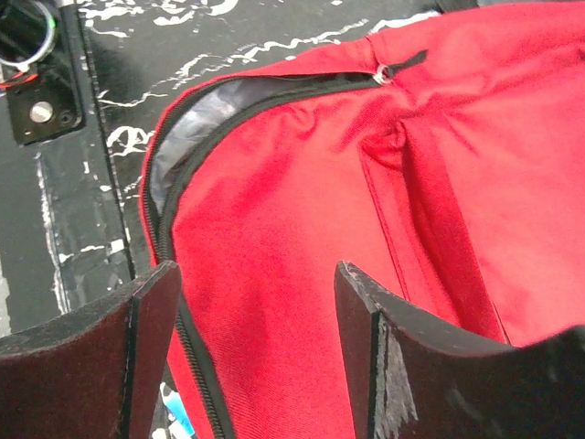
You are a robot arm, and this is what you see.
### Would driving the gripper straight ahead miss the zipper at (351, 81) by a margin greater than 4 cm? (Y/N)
Y.

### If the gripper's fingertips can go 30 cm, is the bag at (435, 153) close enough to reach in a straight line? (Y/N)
Y.

